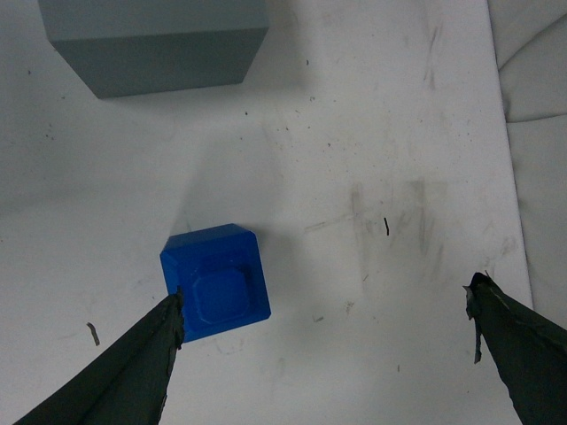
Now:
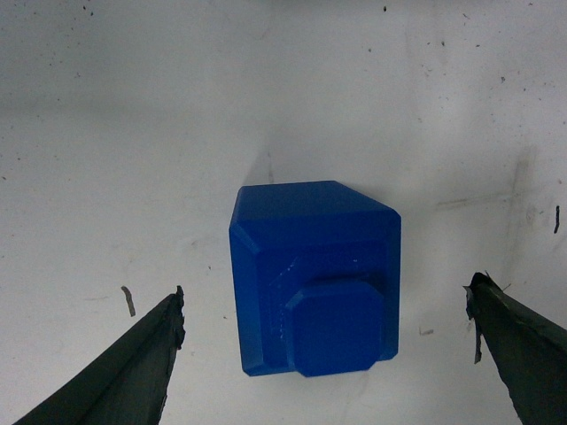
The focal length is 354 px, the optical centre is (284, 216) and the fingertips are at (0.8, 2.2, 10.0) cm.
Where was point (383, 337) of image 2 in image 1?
[251, 298]
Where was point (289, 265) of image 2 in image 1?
[195, 269]
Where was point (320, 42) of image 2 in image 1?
[208, 138]
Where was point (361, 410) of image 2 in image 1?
[283, 388]
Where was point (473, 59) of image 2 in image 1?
[308, 135]
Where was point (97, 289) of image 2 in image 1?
[68, 329]
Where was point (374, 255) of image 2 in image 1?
[241, 256]
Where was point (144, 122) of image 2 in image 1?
[94, 203]
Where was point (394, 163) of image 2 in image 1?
[271, 206]
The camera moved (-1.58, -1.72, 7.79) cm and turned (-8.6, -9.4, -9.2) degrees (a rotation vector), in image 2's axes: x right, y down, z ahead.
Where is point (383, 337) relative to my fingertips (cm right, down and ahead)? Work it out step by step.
Same point in image 1: (251, 298)
Lens distortion: small
Corrected for the turn = (251, 298) rotated by (8.6, 9.4, 9.2) degrees = (301, 242)
Shift in y = 242 - 337 = -95 px
Pixels from centre = 242 - 216 = 26 px
Depth = (focal length · move down - pixels from centre · move ahead) / shift = (354 · (-1.72) - 26 · 7.79) / (-95) = (-608.88 - 202.54) / (-95) = -811.42 / (-95) = 8.5 cm
Right of the camera = (x - centre x) · depth / focal length = (383 - 284) · 8.5 / 354 = 2.4 cm
Down from the camera = (y - centre y) · depth / focal length = (337 - 216) · 8.5 / 354 = 2.9 cm
Offset = (right, down, depth) - fingertips = (2.4, 2.9, 8.5) - (0.8, 2.2, 10.0) = (1.6, 0.7, -1.5) cm
Between the fingers? yes
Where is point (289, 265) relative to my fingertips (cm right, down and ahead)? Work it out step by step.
Same point in image 1: (195, 269)
Lens distortion: small
Corrected for the turn = (195, 269) rotated by (8.6, 9.4, 9.2) degrees = (252, 205)
Shift in y = 205 - 265 = -60 px
Pixels from centre = 205 - 216 = -11 px
Depth = (focal length · move down - pixels from centre · move ahead) / shift = (354 · (-1.72) - (-11) · 7.79) / (-60) = (-608.88 - (-85.69)) / (-60) = -523.19 / (-60) = 8.7 cm
Right of the camera = (x - centre x) · depth / focal length = (289 - 284) · 8.7 / 354 = 0.1 cm
Down from the camera = (y - centre y) · depth / focal length = (265 - 216) · 8.7 / 354 = 1.2 cm
Offset = (right, down, depth) - fingertips = (0.1, 1.2, 8.7) - (0.8, 2.2, 10.0) = (-0.7, -1.0, -1.3) cm
Between the fingers? maybe
